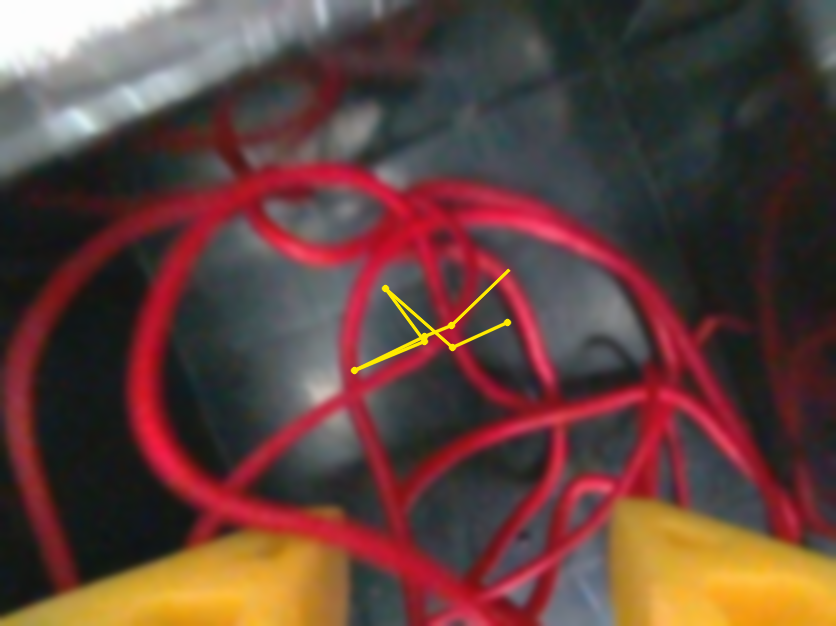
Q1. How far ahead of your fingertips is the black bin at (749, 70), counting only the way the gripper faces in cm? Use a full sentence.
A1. Ignoring sideways offset, the black bin at (749, 70) is ahead of the fingertips along the gripper's pointing direction by 1.5cm.

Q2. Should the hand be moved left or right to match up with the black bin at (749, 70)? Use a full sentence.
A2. With the gripper as reference, the black bin at (749, 70) sits to the right.

